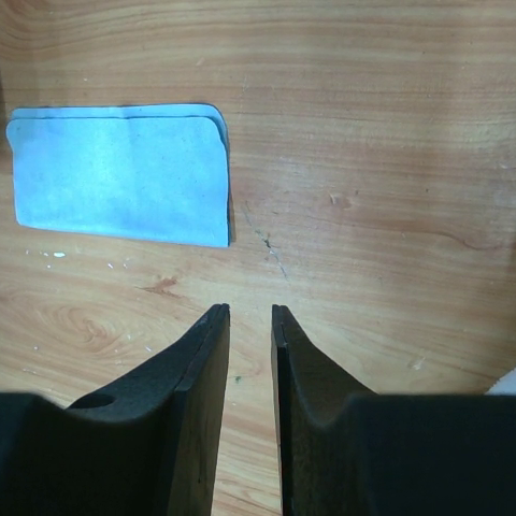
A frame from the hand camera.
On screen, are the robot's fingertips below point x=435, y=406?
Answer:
no
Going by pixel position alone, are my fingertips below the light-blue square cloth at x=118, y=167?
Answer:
yes
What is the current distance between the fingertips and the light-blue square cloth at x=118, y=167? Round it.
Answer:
14 cm
